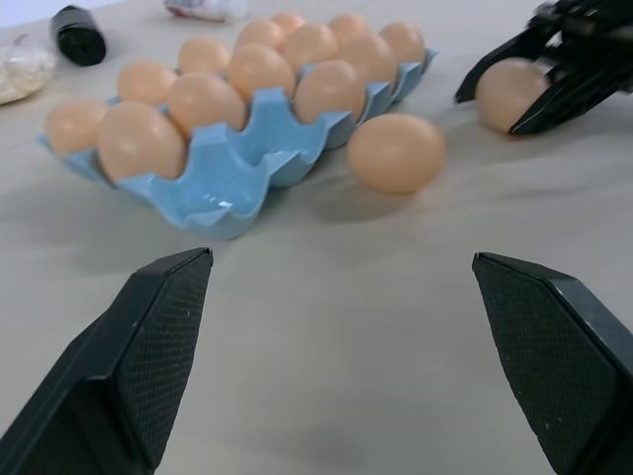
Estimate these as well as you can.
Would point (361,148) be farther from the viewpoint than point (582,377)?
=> yes
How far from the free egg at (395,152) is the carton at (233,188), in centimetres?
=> ~8.0 cm
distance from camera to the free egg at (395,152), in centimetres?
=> ~18.6 cm
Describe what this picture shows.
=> A light-coloured tabletop holds a blue tray of brown eggs and a loose egg, while a black gripper at the upper right grasps another egg and two dark gripper jaws frame the foreground.
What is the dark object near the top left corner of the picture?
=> It is a small black cylindrical object lying on its side.
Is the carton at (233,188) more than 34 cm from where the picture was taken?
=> no
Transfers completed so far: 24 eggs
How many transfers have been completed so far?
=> 24 eggs
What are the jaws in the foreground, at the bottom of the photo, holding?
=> Nothing, they are open and empty.
